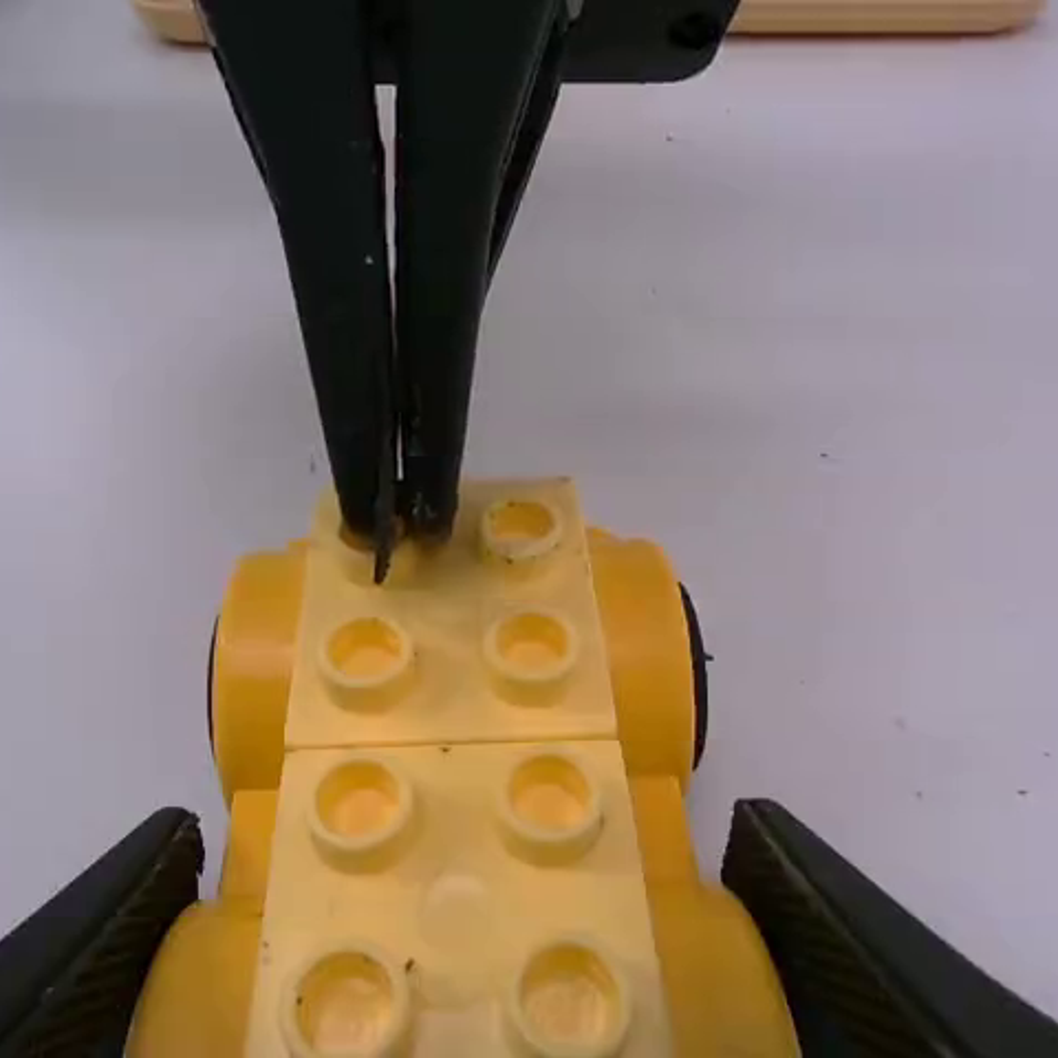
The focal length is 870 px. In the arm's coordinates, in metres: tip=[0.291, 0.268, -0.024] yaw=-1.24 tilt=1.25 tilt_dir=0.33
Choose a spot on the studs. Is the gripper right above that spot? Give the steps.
Studs: at (532, 646)
Spot straight below the gripper: (478, 856)
Gap right in the picture ≈ 0.005 m
Gap up in the picture ≈ 0.013 m
Picture right, in the arm's axes = (cos(yaw), sin(yaw)) = (cos(-1.24), sin(-1.24)) = (0.325, -0.946)
Picture up, in the arm's axes = (-sin(yaw), cos(yaw)) = (0.946, 0.325)
Move = gap right × picture right + gap up × picture up = 0.005 × (0.325, -0.946) + 0.013 × (0.946, 0.325) = (0.014, -0.001) m
Goal = tip + move = (0.291, 0.268) + (0.014, -0.001) = (0.305, 0.267) m
Distance to move = √(0.014² + (-0.001)²) = 0.014 m
Lined up (within 0.02 m)? 0.014 < 0.02, so yes
